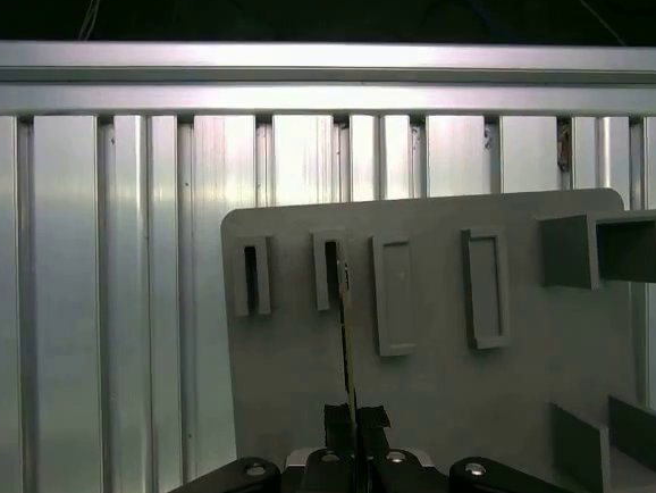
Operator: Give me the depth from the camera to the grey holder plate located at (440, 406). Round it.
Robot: It's 0.23 metres away.
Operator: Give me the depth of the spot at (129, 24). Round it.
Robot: It's 1.04 metres away.
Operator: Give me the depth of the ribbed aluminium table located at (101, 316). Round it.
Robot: It's 0.23 metres away.
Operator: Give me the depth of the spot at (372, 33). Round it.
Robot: It's 1.06 metres away.
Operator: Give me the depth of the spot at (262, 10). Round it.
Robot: It's 1.05 metres away.
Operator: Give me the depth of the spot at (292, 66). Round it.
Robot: It's 0.23 metres away.
